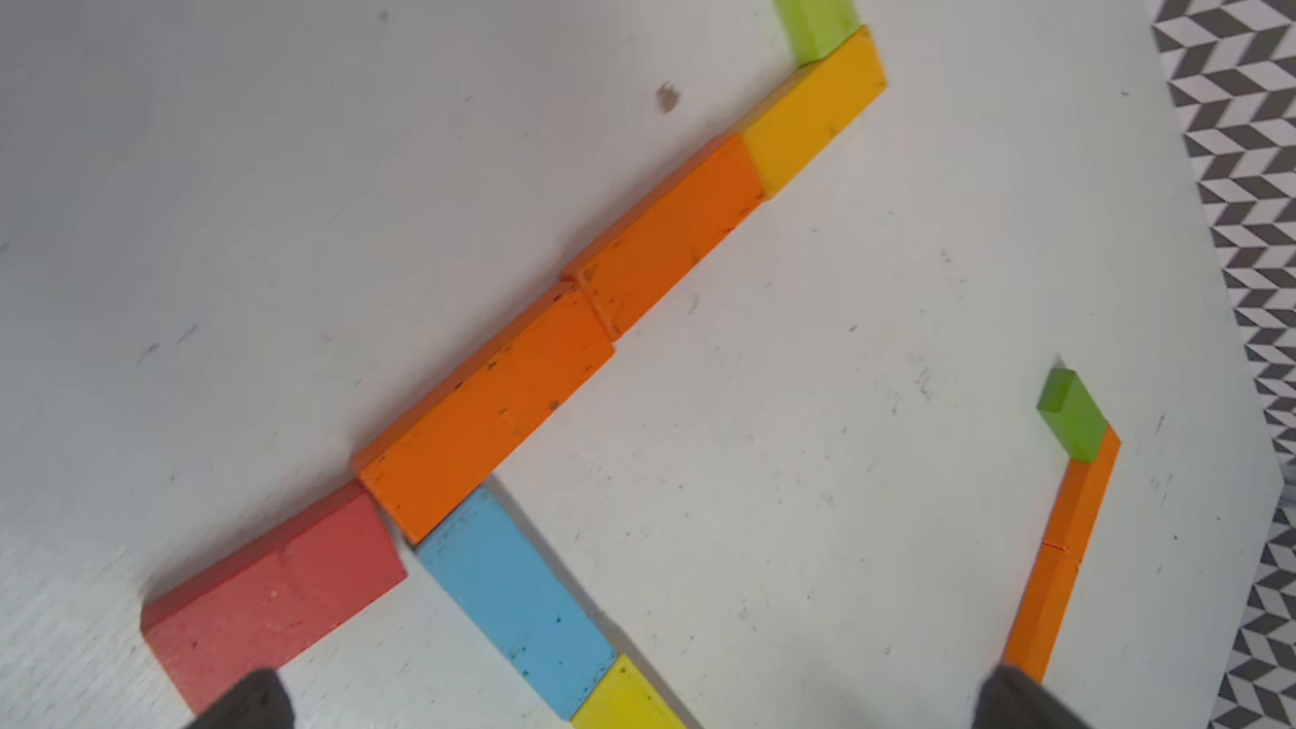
How wide is the red block, for grasping purposes? (Unit: cm) Tell me briefly.
That'd be about 3.2cm.
Depth reading at the red block? (Unit: cm) Tell me briefly.
It's about 19.0cm away.
